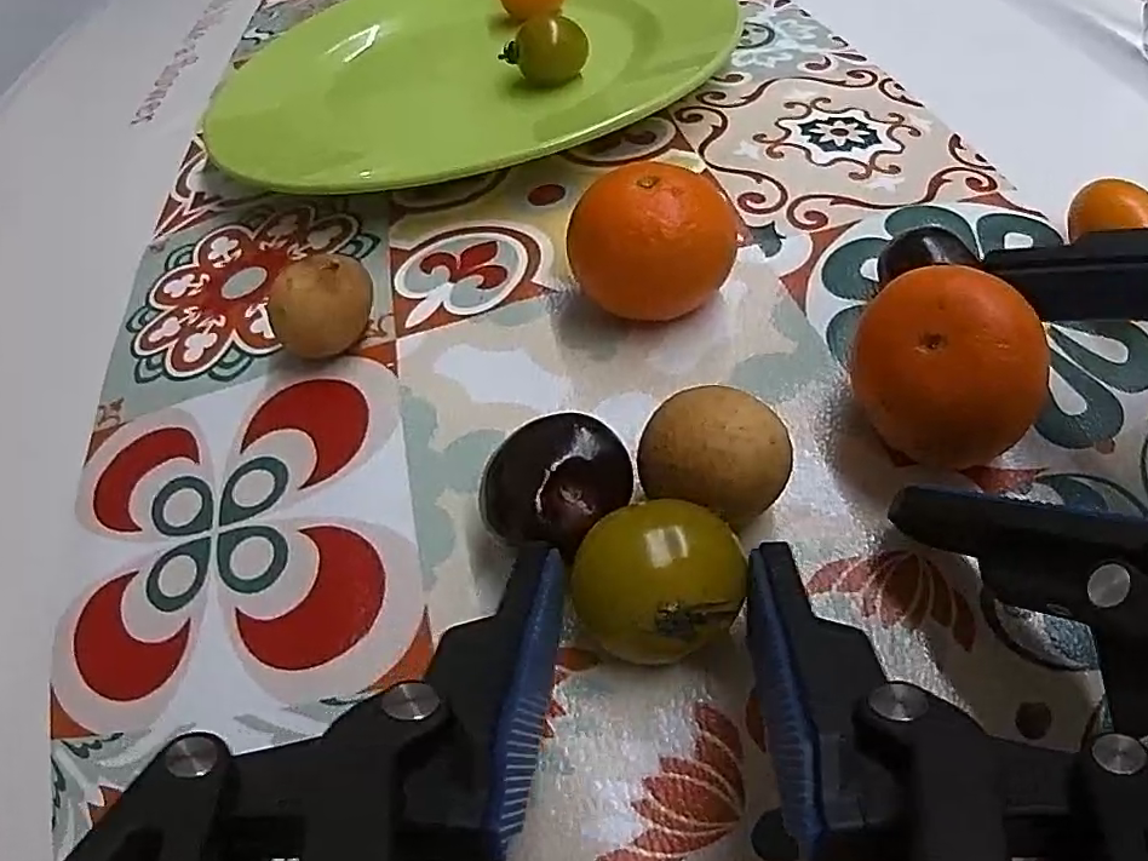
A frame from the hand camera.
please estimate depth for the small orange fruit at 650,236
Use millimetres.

160 millimeters.

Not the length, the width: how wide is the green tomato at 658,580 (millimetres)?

29 millimeters.

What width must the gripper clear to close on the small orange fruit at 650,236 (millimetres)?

39 millimeters.

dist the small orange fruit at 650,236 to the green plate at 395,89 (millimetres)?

175 millimeters.

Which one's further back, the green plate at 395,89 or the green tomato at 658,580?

The green plate.

